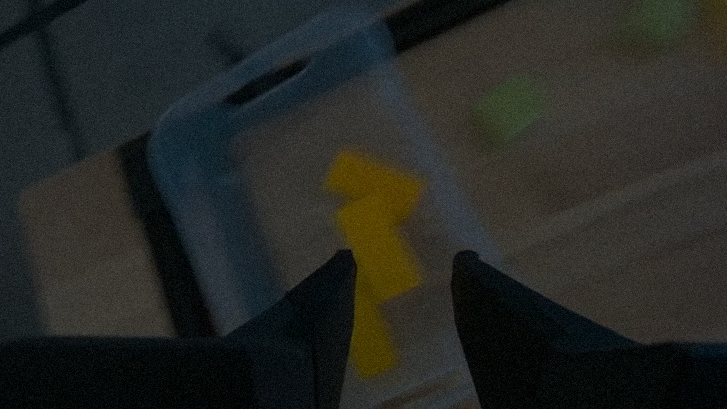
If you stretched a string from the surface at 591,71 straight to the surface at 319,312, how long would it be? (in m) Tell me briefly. 0.254 m
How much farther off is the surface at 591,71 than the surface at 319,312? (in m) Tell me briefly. 0.168 m farther.
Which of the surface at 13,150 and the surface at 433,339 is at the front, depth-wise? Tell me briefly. Going with the surface at 433,339.
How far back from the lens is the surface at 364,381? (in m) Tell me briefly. It's 0.239 m away.
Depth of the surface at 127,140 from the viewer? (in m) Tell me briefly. 0.270 m.
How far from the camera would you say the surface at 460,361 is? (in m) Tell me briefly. Roughly 0.230 m.
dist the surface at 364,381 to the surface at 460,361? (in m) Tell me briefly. roughly 0.063 m
